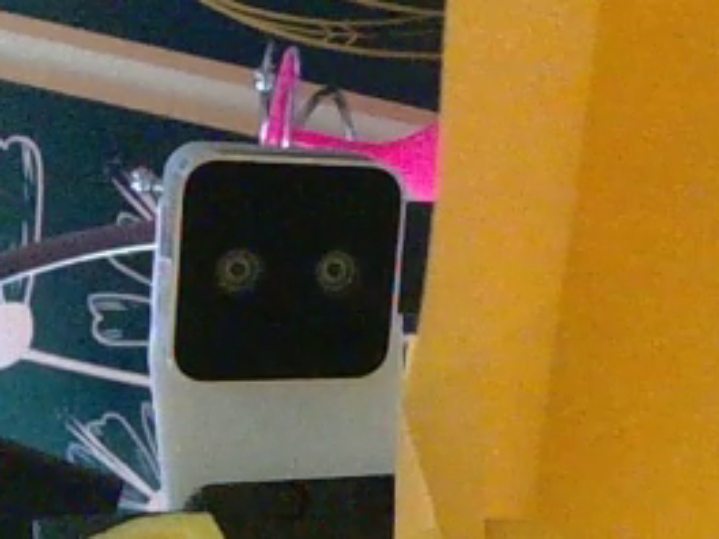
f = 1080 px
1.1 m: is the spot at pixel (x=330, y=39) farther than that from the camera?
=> No
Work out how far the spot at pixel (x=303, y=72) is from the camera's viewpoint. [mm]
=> About 705 mm from the camera.
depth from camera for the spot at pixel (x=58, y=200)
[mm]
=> Around 726 mm.
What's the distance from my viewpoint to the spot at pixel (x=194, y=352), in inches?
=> Approximately 8.0 in.
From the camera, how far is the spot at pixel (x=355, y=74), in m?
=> About 0.704 m.
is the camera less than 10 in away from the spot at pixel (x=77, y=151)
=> No
